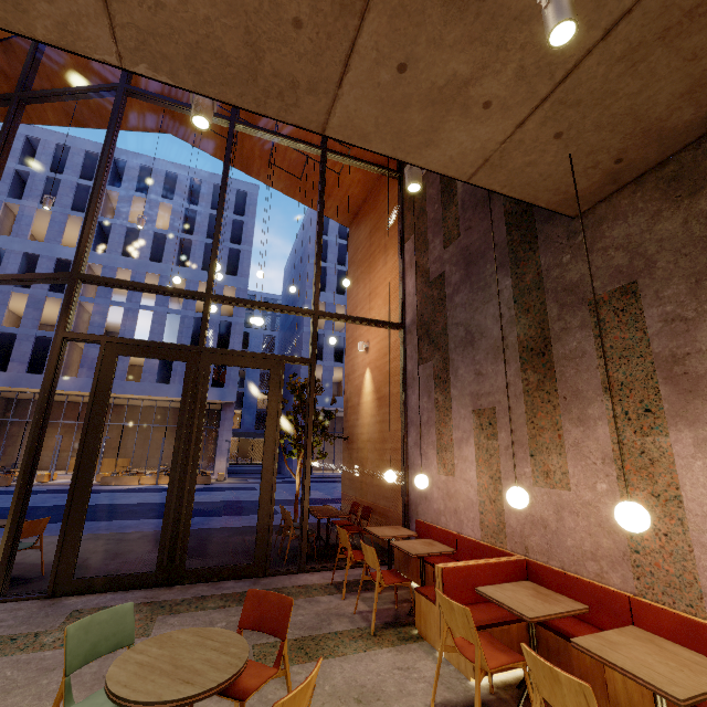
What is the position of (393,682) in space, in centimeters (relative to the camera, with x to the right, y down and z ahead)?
(36, 291, 313)

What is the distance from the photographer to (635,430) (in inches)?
127

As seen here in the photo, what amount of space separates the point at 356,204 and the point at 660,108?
31.1 feet

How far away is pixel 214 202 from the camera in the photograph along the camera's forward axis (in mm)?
35469

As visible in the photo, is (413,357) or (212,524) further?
(212,524)

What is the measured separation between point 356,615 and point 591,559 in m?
2.76

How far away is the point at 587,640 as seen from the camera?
2.39 meters

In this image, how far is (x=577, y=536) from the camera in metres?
3.64

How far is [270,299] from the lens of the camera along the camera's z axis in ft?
199

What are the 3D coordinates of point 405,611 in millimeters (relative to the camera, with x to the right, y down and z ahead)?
(671, 3301, 4523)

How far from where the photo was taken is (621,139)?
120 inches

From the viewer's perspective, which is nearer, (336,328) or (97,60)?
(97,60)

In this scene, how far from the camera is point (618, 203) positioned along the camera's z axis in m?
3.62

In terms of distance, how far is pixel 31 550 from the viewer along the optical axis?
6738 millimetres

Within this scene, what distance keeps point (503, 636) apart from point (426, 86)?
4.79 meters

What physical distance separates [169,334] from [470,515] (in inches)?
1248

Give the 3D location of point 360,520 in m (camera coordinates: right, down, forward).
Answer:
(0.15, 3.48, 7.35)

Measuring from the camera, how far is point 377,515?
7965mm

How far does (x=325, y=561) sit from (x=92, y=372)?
26924 millimetres

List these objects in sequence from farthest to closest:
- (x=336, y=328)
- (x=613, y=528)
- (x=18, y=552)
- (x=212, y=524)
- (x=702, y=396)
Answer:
1. (x=336, y=328)
2. (x=212, y=524)
3. (x=18, y=552)
4. (x=613, y=528)
5. (x=702, y=396)

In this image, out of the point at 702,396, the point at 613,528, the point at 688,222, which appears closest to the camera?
the point at 702,396

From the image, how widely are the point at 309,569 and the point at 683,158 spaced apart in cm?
701

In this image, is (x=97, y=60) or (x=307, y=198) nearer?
(x=97, y=60)
